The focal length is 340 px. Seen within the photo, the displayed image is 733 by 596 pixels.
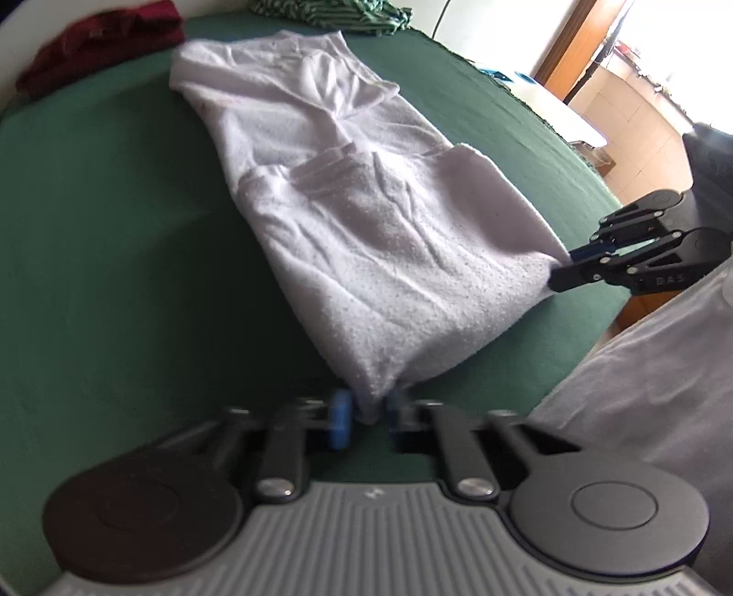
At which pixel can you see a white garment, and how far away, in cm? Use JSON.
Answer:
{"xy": [366, 229], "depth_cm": 19.1}

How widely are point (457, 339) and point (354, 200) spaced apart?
0.10 m

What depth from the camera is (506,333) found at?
0.712 feet

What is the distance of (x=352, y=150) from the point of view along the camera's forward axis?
0.21 meters

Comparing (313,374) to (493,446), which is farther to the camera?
(313,374)

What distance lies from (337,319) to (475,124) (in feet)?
1.12

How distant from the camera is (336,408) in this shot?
10.4 centimetres

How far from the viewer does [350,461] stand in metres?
0.16

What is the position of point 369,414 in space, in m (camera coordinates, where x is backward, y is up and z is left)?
(-0.136, -0.044, 0.003)

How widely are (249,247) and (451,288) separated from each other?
0.12 m

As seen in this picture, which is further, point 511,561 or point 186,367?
point 186,367

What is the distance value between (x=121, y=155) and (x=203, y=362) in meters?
0.21

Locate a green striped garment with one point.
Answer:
(330, 11)

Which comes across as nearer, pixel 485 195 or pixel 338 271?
pixel 338 271

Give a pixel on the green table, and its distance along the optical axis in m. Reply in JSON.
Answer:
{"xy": [114, 252], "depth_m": 0.170}

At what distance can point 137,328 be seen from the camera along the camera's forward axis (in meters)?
0.15

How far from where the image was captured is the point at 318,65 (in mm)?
301

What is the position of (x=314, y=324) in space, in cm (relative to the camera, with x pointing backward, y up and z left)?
(-14.4, -0.7, 2.6)

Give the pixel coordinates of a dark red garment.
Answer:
(101, 41)

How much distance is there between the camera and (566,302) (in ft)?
0.82

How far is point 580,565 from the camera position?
1.35 inches
